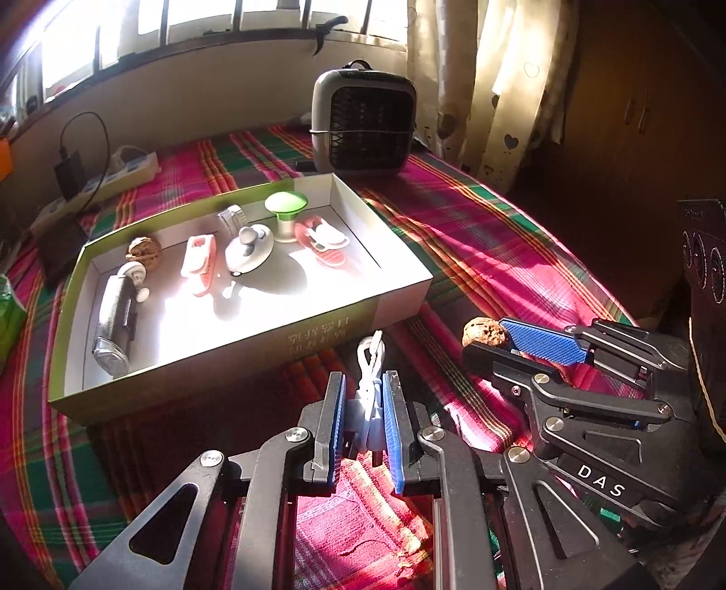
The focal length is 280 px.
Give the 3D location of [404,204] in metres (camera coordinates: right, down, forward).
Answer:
(0.045, -0.110, 0.282)

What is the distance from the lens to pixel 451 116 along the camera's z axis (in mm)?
389

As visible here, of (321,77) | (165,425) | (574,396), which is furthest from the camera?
(321,77)

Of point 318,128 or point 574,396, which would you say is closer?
point 574,396

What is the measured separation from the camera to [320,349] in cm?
15.5

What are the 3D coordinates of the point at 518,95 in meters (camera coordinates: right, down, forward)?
(0.451, -0.617, 0.538)

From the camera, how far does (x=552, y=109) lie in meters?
0.570

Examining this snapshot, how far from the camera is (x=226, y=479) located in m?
0.061

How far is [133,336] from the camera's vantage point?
0.136 meters

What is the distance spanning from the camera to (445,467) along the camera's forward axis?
0.209 ft

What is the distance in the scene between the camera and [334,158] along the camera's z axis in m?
0.273

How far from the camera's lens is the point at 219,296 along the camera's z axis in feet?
0.568

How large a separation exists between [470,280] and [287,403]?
0.169m

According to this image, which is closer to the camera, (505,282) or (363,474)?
(363,474)

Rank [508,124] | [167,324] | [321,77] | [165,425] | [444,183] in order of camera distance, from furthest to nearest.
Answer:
[508,124] → [444,183] → [321,77] → [167,324] → [165,425]

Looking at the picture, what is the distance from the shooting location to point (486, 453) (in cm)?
7.1

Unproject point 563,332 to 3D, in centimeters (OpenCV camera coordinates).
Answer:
(11.2, 1.4, 12.6)

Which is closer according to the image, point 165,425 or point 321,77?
point 165,425

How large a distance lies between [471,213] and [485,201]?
0.056 m

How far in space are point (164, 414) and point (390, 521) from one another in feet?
0.430

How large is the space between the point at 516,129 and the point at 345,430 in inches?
36.54

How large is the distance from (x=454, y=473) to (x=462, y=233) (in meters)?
0.247

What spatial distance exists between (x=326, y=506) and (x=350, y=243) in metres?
0.186
